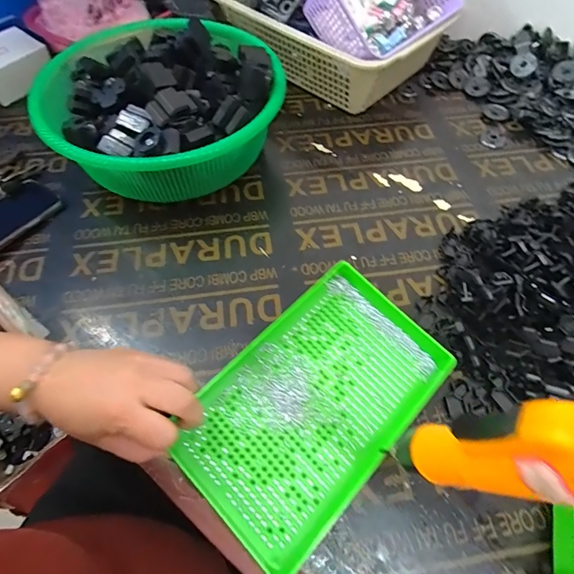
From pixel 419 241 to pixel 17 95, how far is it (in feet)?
2.422

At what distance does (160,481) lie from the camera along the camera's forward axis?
0.363 metres

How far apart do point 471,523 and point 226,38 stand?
2.204 ft

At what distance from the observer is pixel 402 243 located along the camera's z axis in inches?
20.34

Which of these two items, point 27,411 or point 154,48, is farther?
point 154,48

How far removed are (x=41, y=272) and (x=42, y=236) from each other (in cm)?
5.7

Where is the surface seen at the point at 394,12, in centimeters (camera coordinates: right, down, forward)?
(17.1, -43.6, 59.3)

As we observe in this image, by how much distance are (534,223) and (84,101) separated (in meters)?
0.620

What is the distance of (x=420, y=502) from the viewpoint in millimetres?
369

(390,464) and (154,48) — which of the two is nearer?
(390,464)

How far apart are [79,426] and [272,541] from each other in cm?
17.9

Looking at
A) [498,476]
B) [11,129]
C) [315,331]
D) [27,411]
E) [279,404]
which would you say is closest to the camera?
[498,476]

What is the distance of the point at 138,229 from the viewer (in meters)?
0.519

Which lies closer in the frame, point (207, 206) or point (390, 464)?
point (390, 464)

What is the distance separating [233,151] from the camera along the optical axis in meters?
0.468

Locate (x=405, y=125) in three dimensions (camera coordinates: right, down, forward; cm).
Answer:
(20.2, -27.5, 64.4)

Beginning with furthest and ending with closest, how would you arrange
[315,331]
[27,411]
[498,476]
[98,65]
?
1. [98,65]
2. [315,331]
3. [27,411]
4. [498,476]

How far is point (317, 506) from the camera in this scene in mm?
333

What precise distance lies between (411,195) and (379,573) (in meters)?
0.453

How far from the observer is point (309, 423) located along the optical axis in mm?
360

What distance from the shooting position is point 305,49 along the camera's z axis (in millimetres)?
613

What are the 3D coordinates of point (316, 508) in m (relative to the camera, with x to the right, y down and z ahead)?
(0.025, 0.186, 0.331)

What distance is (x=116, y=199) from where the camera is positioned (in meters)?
0.538
